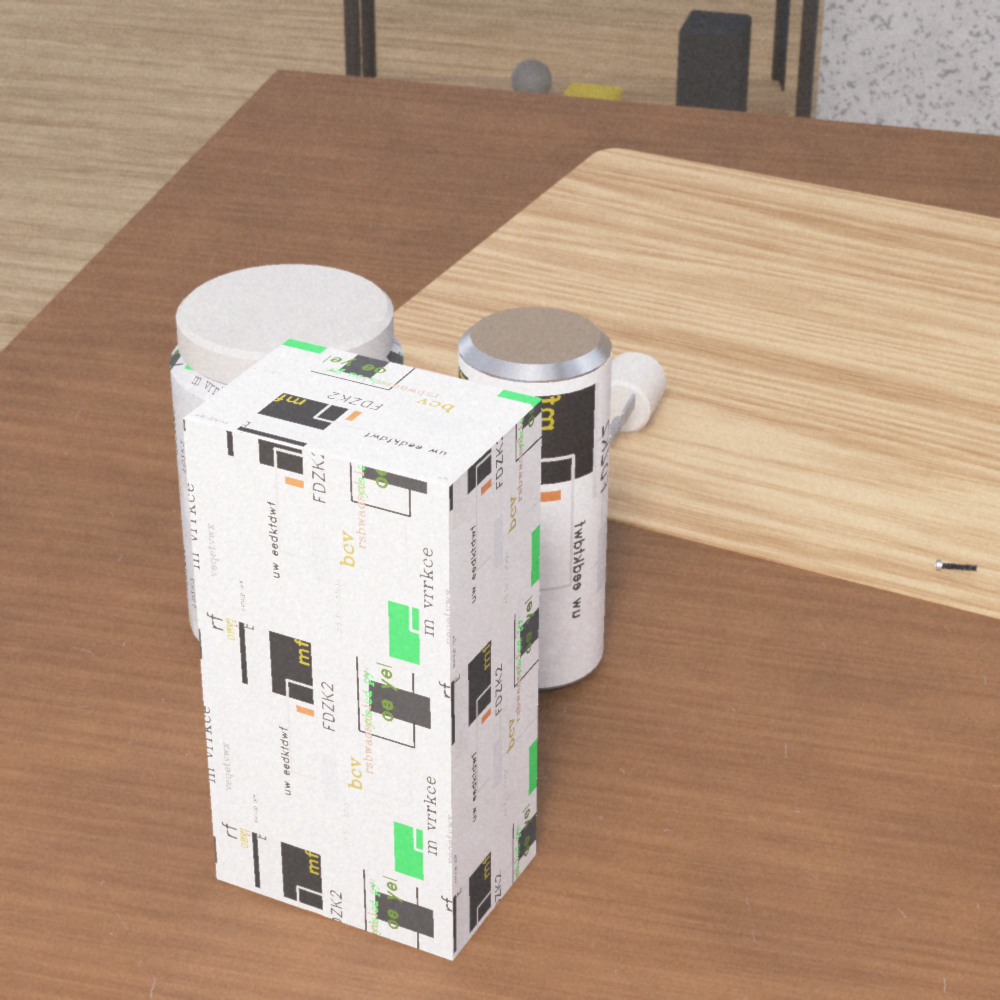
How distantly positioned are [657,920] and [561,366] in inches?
7.32

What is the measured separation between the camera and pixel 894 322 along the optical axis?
1120mm

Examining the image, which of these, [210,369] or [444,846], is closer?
[444,846]

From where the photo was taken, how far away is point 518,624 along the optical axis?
0.711 meters

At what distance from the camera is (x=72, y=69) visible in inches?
133.77

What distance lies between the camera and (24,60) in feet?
11.254

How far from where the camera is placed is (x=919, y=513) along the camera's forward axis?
37.96 inches

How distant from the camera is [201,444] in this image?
0.677m

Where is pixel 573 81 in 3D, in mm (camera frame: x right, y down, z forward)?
(104, -592, 3316)

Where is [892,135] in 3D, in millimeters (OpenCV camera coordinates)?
(223, -207, 1333)

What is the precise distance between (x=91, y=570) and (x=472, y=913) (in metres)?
0.266

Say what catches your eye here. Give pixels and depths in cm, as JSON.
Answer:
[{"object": "box", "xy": [369, 638], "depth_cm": 68.1}]

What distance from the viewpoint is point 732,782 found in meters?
0.808

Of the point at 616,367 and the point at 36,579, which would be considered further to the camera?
the point at 616,367

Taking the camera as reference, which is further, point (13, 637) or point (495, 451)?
point (13, 637)

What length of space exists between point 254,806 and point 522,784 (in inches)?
3.35

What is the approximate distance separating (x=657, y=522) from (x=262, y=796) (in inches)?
10.89

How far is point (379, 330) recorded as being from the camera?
0.813 metres
